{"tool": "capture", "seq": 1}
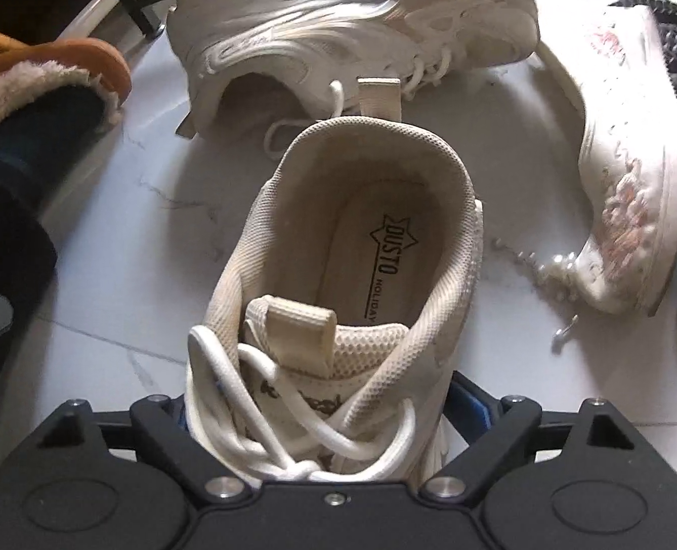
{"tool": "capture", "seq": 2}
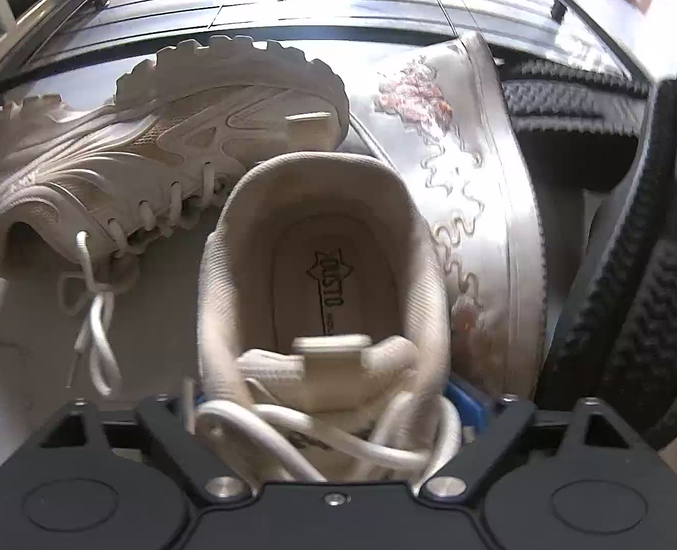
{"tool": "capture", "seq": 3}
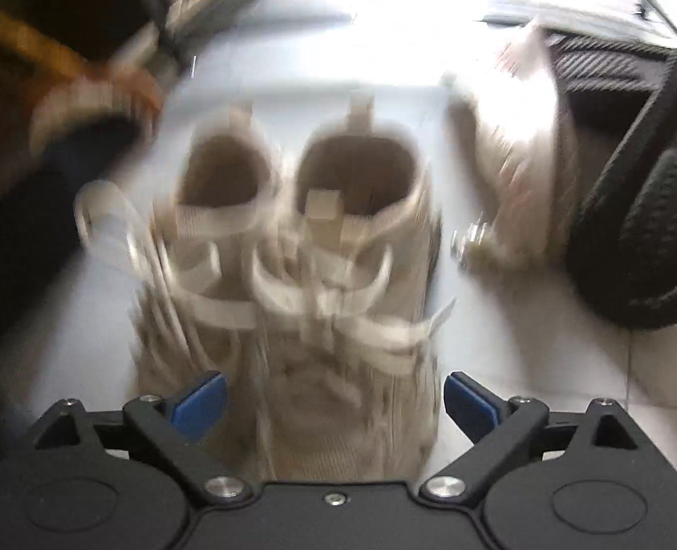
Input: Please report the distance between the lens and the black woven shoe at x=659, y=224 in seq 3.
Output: It's roughly 7.4 inches from the lens.
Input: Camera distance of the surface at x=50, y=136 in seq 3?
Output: Somewhere near 13.7 inches.
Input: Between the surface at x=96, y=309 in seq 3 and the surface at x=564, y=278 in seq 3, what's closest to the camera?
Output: The surface at x=564, y=278 in seq 3 is nearer.
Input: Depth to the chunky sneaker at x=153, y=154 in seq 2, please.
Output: Depth: 6.4 inches.
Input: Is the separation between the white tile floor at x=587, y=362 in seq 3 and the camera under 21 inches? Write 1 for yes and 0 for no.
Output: 1
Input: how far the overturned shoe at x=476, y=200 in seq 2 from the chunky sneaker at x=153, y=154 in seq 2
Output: About 5.9 inches.
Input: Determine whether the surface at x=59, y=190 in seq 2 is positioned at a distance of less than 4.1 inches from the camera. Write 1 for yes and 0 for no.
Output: 0
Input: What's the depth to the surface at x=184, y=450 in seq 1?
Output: Depth: 2.6 inches.
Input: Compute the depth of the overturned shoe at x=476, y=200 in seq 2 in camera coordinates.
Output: Roughly 5.9 inches.
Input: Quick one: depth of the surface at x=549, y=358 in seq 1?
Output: Depth: 7.1 inches.
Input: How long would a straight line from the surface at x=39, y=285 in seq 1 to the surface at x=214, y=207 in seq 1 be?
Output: The distance is about 6.7 inches.
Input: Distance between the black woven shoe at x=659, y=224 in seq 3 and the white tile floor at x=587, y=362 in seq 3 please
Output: roughly 4.4 inches
